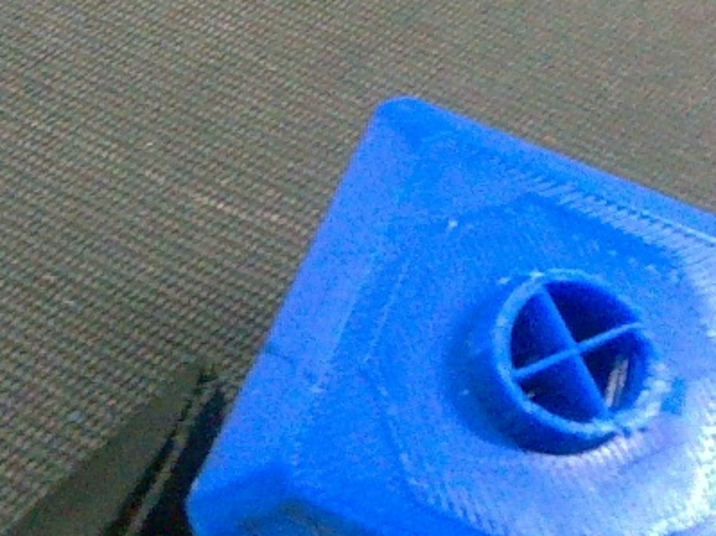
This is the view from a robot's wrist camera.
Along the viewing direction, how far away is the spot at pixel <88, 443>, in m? 0.119
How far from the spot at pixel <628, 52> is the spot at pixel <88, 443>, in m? 0.141
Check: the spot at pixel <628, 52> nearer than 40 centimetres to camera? Yes
